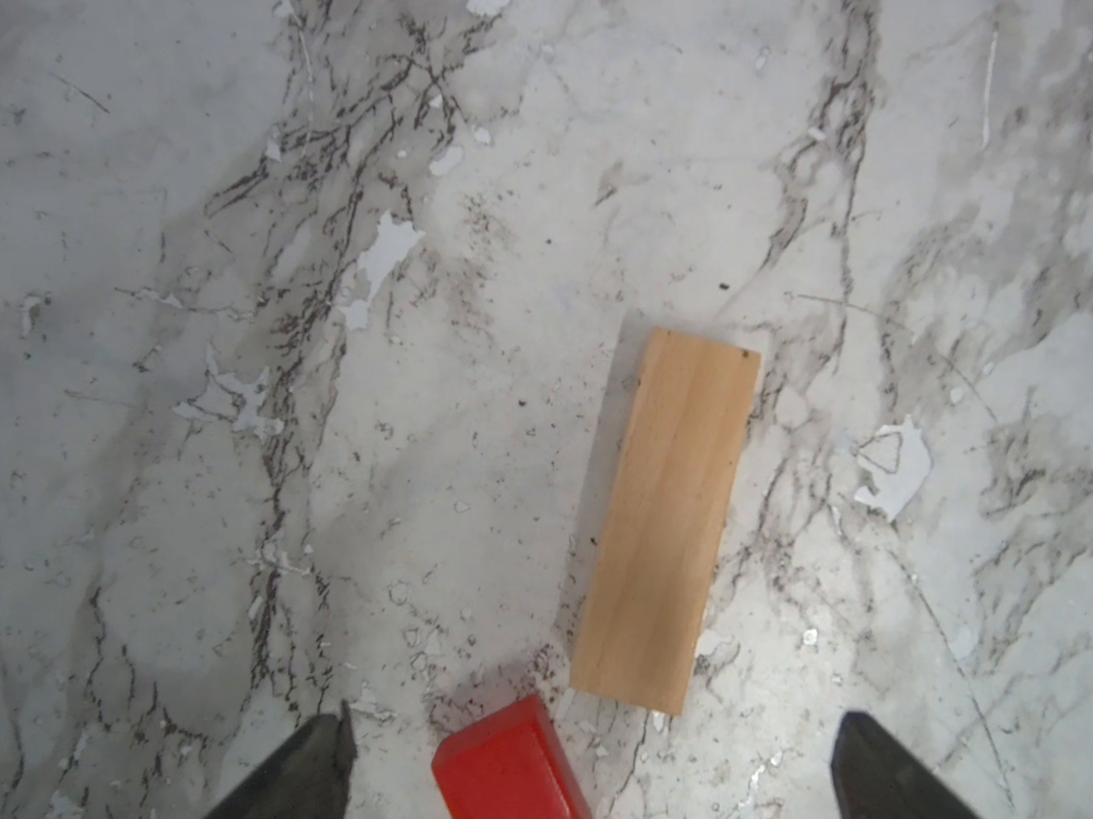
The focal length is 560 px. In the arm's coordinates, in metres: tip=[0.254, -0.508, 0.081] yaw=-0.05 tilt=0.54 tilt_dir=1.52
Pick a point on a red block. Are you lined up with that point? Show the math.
Red block: at (513, 795)
Spot straight below the gripper: (578, 644)
Gap right in the image ≈ -0.017 m
Gap up in the image ≈ -0.036 m
Image right, in the arm's axes = (cos(yaw), sin(yaw)) = (cos(-0.05), sin(-0.05)) = (0.999, -0.050)
Image up, in the arm's axes = (-sin(yaw), cos(yaw)) = (0.050, 0.999)
Move = gap right × image right + gap up × image up = -0.017 × (0.999, -0.050) + (-0.036) × (0.050, 0.999) = (-0.019, -0.035) m
Target = tip + move = (0.254, -0.508) + (-0.019, -0.035) = (0.235, -0.543) m
Distance to move = √((-0.019)² + (-0.035)²) = 0.040 m
Lined up (within 0.02 m)? 0.040 ≥ 0.02, so no
